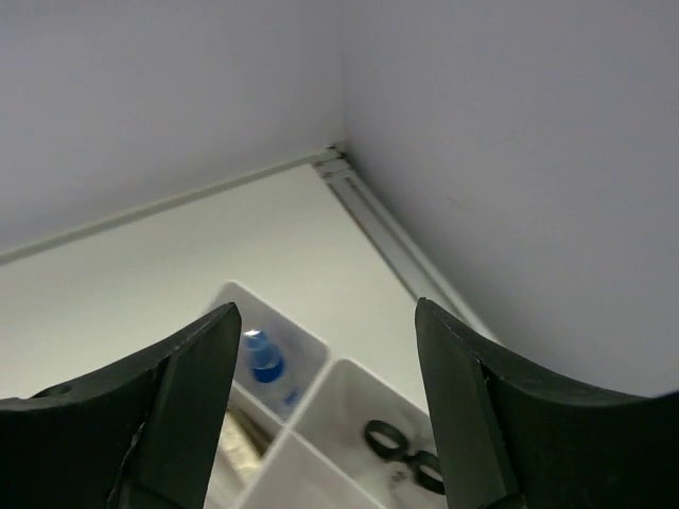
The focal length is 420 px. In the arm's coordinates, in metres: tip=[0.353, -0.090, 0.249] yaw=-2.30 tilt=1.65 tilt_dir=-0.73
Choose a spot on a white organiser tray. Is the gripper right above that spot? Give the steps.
White organiser tray: pixel (319, 466)
Spot straight below the gripper: (350, 495)
Gap right in the image ≈ -0.013 m
Gap up in the image ≈ -0.012 m, ignoring height (the point only appears above the landing spot because of the viewpoint)
Image right, in the arm's axes = (cos(yaw), sin(yaw)) = (cos(-2.30), sin(-2.30)) = (-0.666, -0.746)
Image up, in the arm's axes = (-sin(yaw), cos(yaw)) = (0.746, -0.666)
Move = gap right · image right + gap up · image up = -0.013 · (-0.666, -0.746) + (-0.012) · (0.746, -0.666) = (0.000, 0.018) m
Goal = tip + move = (0.353, -0.090) + (0.000, 0.018) = (0.353, -0.072) m
Distance to move = √(0.000² + 0.018²) = 0.018 m
Lined up (within 0.02 m)? 0.018 < 0.02, so yes
